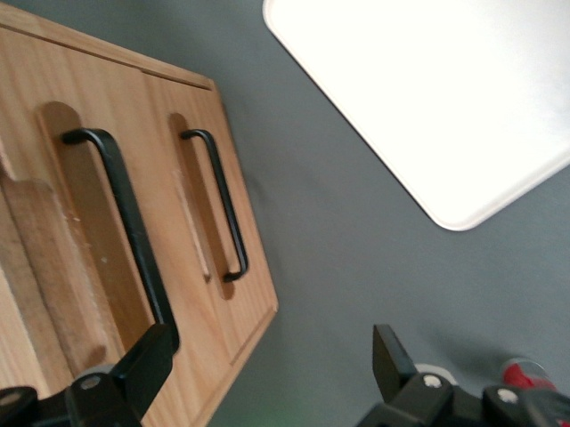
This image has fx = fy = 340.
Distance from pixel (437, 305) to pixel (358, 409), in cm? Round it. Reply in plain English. The distance of pixel (358, 409) from pixel (437, 305) is about 21 centimetres.
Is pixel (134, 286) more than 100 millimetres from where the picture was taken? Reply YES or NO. YES
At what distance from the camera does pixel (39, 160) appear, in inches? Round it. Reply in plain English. Seen from the camera, pixel (39, 160) lies at a depth of 8 inches.
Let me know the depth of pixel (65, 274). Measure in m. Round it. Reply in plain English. The camera is separated from pixel (65, 274) by 0.21 metres.
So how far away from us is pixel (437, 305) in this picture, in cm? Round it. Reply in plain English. The estimated depth of pixel (437, 305) from the camera is 46 centimetres.
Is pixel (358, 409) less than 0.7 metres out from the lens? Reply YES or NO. YES
